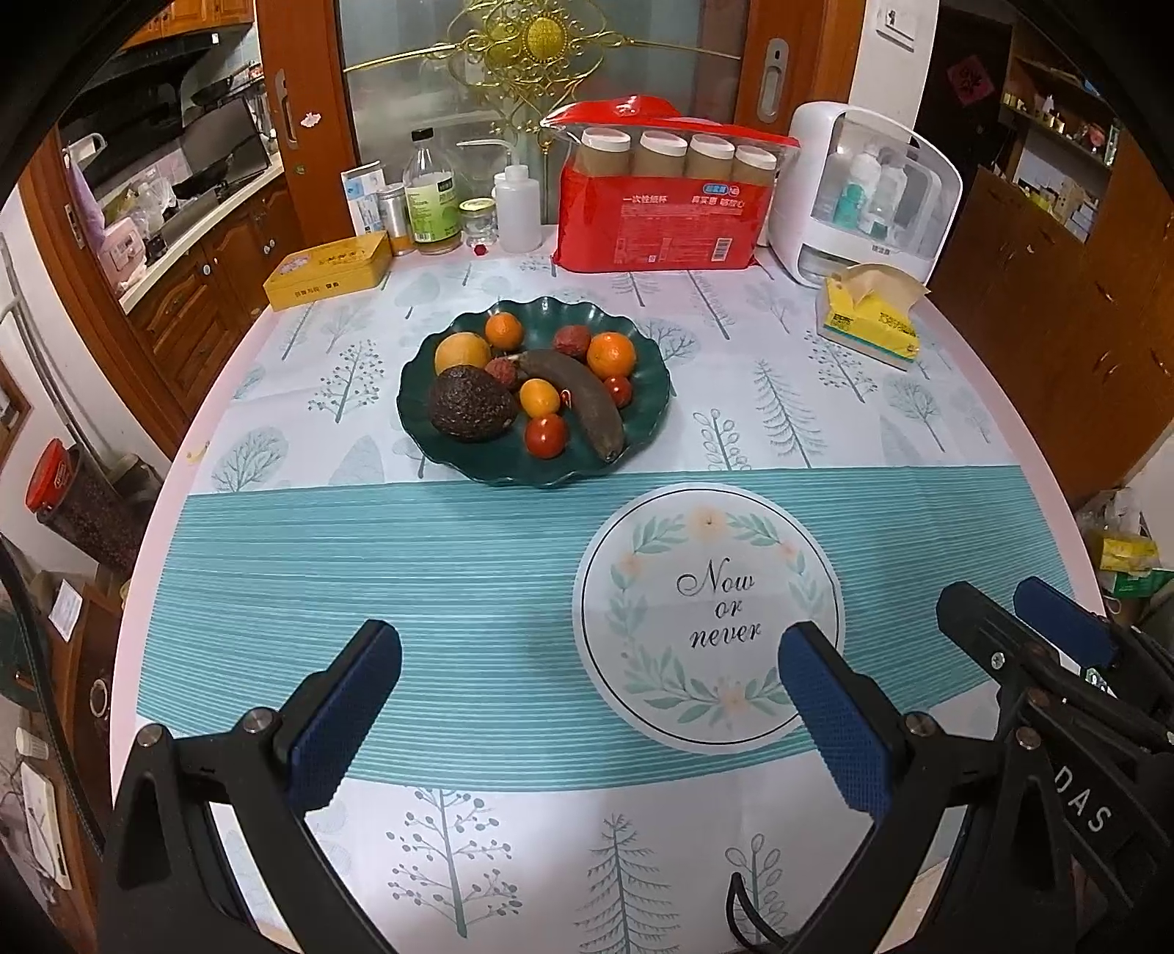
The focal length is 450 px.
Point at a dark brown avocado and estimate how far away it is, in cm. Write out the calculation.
Pixel: (470, 405)
Opposite edges: (431, 385), (510, 425)
Size in pixels = sqrt((510 - 431)^2 + (425 - 385)^2) = 89 px
Actual size: about 6.9 cm
Depth = focal length * actual size / size in pixels = 450 * 6.9 / 89 = 34.9 cm
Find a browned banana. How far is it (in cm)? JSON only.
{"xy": [564, 372], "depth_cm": 36.3}
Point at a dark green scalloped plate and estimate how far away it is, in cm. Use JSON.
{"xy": [495, 461], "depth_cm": 34.8}
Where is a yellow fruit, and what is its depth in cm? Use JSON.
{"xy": [458, 349], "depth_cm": 36.5}
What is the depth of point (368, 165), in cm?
49.1
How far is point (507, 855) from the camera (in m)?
0.20
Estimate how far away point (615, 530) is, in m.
0.33
